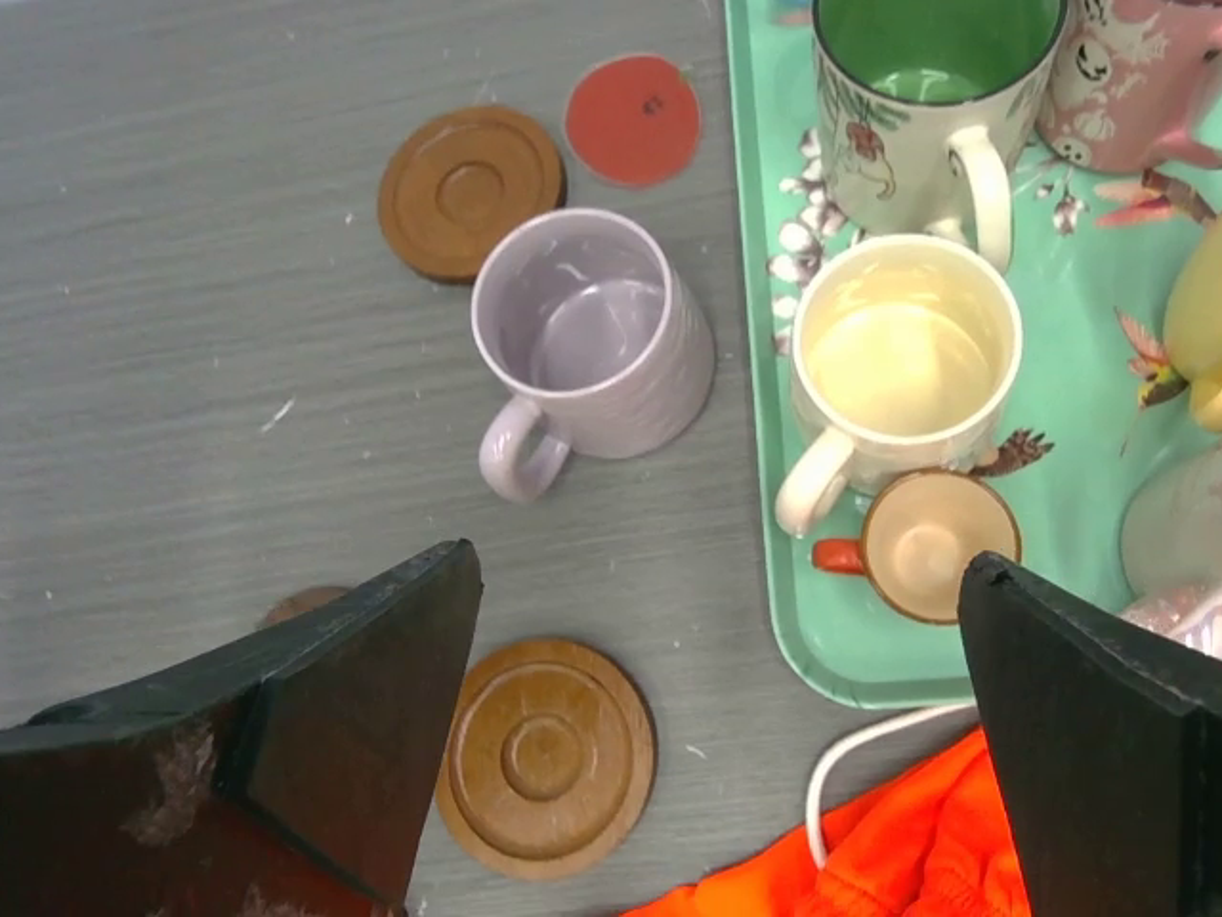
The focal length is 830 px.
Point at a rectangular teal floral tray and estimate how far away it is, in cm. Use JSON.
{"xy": [1108, 228], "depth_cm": 41.7}
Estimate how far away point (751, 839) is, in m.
0.377
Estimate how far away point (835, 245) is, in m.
0.436
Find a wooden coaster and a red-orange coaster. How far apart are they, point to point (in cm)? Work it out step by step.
Wooden coaster: at (474, 180), depth ≈ 47.2 cm
Red-orange coaster: at (631, 106), depth ≈ 47.7 cm
Gap in the image plane ≈ 10.0 cm
Depth gap = 47.7 - 47.2 = 0.5 cm
Straight-line distance = √(gap in the image plane² + depth gap²) = √(10.0² + 0.5²) = 10.0 cm
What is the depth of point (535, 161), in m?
0.468
